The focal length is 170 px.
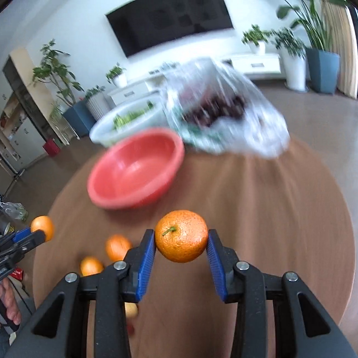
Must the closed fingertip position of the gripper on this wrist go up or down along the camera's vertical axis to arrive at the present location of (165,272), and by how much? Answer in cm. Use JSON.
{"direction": "down", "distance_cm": 7.9}

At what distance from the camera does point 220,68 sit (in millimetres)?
311

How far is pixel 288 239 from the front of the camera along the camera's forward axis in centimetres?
17.6

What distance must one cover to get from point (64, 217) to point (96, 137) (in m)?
0.23

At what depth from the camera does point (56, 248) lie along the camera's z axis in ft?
0.96

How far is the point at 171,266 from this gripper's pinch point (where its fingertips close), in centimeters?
10.7

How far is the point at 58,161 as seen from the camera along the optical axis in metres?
2.15

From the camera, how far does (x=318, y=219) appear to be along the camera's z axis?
17.5 centimetres

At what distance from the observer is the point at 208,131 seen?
307 mm

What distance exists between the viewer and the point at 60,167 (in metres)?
1.93

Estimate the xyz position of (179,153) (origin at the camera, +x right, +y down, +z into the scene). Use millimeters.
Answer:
(2, -41, 271)

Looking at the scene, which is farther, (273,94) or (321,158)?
(273,94)

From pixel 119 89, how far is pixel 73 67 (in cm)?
97.9

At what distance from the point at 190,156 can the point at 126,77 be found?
218.2 centimetres

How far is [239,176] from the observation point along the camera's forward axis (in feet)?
0.89

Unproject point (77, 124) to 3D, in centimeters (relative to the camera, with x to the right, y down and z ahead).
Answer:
(-155.5, -85.9, 215.0)

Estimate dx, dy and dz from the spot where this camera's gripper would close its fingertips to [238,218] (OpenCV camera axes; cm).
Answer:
(8.0, 0.8, 9.0)

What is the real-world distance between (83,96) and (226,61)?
6.558ft

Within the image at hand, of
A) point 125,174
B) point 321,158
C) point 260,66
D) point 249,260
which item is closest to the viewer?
point 249,260

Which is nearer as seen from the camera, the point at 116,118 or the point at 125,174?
the point at 125,174

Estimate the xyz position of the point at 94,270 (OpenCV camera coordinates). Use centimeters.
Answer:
(-12.9, 13.4, 20.2)

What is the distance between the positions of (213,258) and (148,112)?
0.47m

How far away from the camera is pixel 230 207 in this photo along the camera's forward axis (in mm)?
238

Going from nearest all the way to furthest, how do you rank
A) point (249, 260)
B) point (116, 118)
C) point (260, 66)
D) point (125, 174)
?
point (249, 260)
point (125, 174)
point (116, 118)
point (260, 66)

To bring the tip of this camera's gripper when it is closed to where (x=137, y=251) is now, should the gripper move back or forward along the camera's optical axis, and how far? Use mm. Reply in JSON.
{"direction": "back", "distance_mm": 37}

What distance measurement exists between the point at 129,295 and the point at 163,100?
36.8 cm

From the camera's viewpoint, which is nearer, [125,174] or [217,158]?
[217,158]
